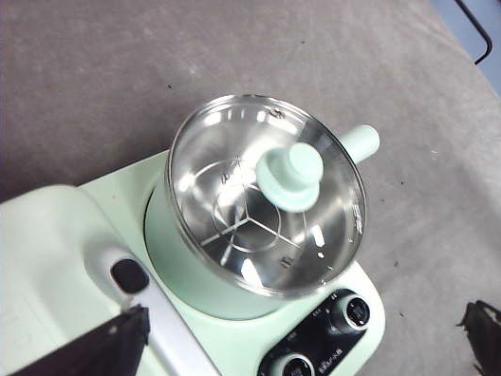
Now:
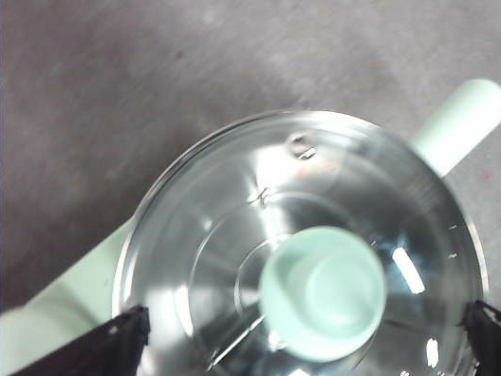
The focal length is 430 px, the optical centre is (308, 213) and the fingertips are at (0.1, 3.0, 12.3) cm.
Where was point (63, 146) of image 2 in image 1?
[75, 120]
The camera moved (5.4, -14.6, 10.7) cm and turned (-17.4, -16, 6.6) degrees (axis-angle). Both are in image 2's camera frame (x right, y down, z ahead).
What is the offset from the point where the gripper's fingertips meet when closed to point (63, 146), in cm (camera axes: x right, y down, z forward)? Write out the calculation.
In image 1: (75, 120)
Lens distortion: small
Corrected for the turn = (75, 120) rotated by (17.4, 16, -6.6) degrees = (182, 10)
Shift in y = 10 - 146 = -136 px
Pixels from centre = 10 - 213 = -203 px
Depth = (focal length * move down - pixels from centre * move ahead) / shift = (430 * (-14.6) - (-203) * 10.7) / (-136) = (-6278 - (-2172.1)) / (-136) = -4105.9 / (-136) = 30.2 cm
Right of the camera ≈ -17.1 cm
Down from the camera ≈ -4.6 cm
Offset = (right, down, depth) - fingertips = (-17.1, -4.6, 30.2) - (0.1, 3.0, 12.3) = (-17.2, -7.6, 17.9) cm
Would the fingertips close on that exact spot? no
